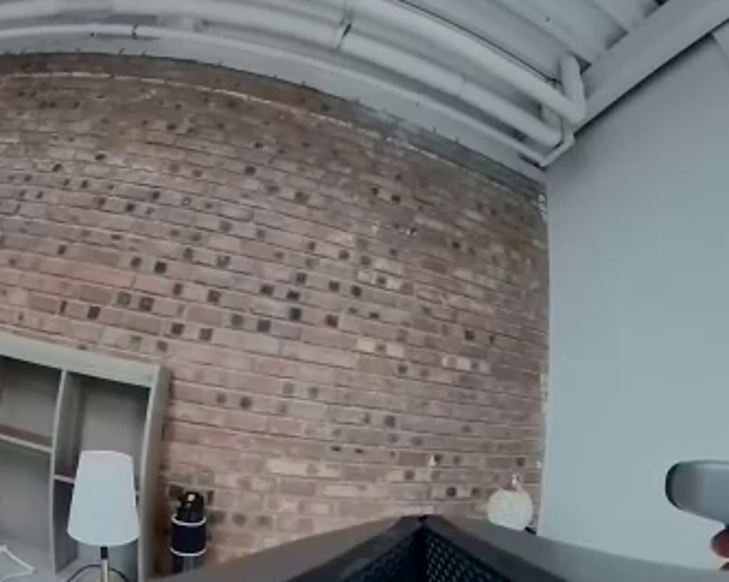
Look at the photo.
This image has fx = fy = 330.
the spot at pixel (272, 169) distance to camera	47.3 inches
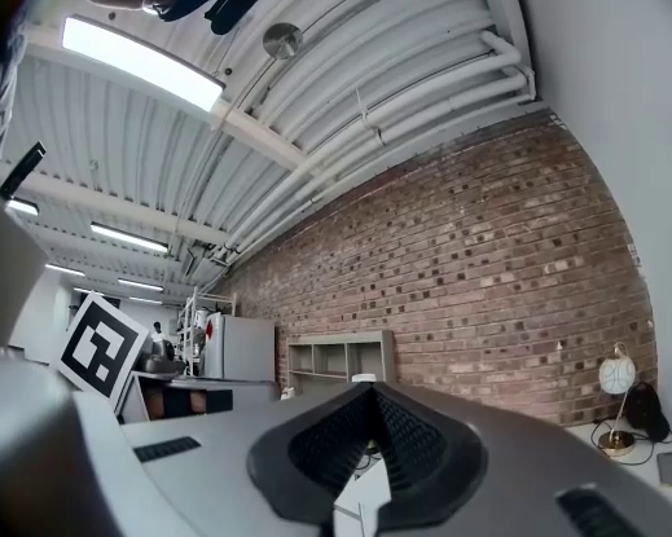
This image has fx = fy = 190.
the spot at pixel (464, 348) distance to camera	30.6 inches
